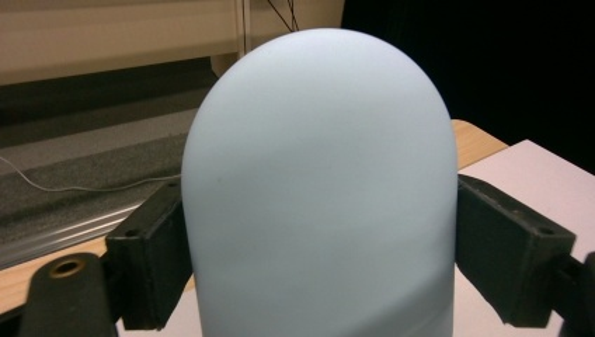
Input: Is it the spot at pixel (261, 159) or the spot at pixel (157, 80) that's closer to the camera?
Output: Should be the spot at pixel (261, 159).
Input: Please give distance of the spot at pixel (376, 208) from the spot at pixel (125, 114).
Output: Close to 1.80 meters.
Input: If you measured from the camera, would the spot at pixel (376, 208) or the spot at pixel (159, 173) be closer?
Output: That would be the spot at pixel (376, 208).
